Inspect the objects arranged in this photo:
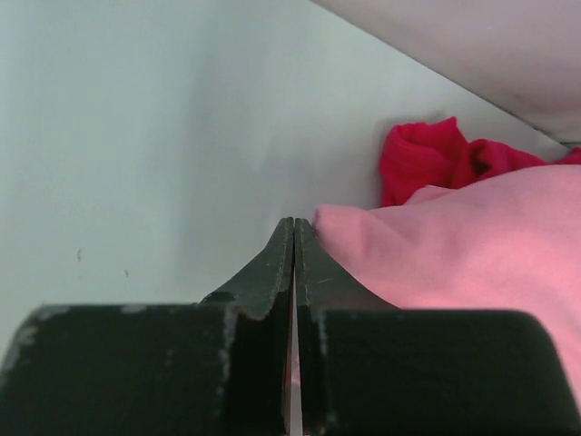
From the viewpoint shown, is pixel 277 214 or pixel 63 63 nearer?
pixel 63 63

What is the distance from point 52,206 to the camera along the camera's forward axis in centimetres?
14.8

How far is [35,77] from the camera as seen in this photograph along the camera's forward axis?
0.472 ft

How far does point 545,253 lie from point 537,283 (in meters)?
0.02

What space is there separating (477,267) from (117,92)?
19.4cm

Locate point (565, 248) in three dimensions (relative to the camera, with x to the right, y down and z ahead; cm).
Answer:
(14.9, 1.5, 19.3)

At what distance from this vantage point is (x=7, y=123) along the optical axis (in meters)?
0.14

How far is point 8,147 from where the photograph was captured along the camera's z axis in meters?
0.14

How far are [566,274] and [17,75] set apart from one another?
282 mm

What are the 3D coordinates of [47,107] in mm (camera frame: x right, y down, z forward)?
(-103, -47, 146)

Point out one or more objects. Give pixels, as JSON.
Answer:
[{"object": "pink shirt", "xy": [454, 254]}, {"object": "crumpled red shirt", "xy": [425, 154]}]

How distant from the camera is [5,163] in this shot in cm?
14.1

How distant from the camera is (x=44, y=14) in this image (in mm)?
145

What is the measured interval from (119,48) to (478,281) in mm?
206

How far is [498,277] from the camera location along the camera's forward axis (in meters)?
0.19

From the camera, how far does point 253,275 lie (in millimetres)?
92
